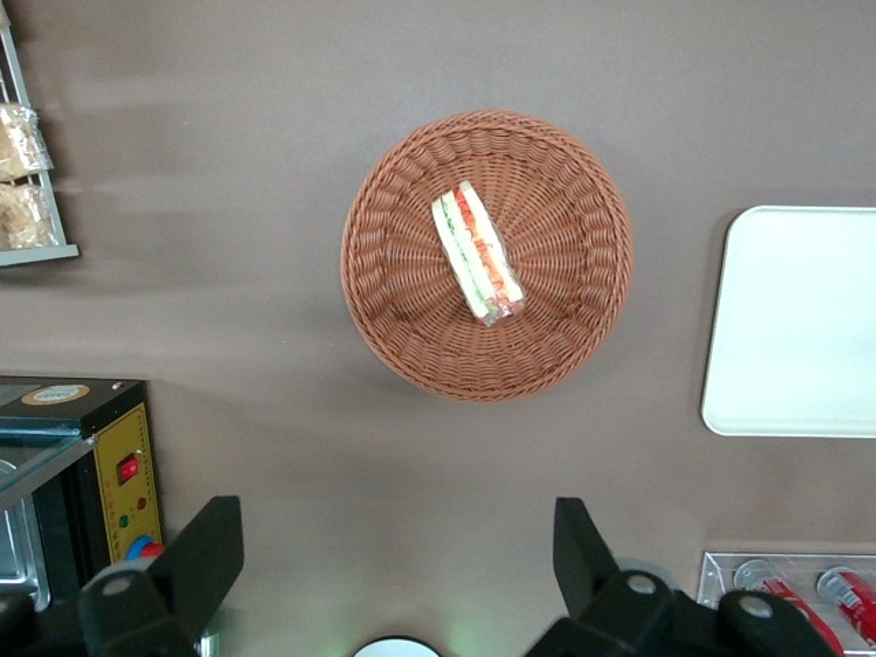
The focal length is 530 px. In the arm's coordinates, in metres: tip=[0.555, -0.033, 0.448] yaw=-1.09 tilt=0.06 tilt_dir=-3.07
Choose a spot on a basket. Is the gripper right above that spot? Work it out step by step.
Basket: pixel (487, 253)
Spot straight below the gripper: (437, 296)
Error right in the picture ~ 0.050 m
Error up in the picture ~ 0.052 m
Picture right, in the arm's axes = (cos(yaw), sin(yaw)) = (cos(-1.09), sin(-1.09)) = (0.462, -0.887)
Picture up, in the arm's axes = (-sin(yaw), cos(yaw)) = (0.887, 0.462)
Move = error right * picture right + error up * picture up = 0.050 * (0.462, -0.887) + 0.052 * (0.887, 0.462) = (0.069, -0.020) m
Goal = tip + move = (0.555, -0.033) + (0.069, -0.020) = (0.624, -0.053) m
Distance to move = sqrt(0.069**2 + (-0.020)**2) = 0.072 m
Lined up (within 0.02 m)? 0.072 >= 0.02, so no
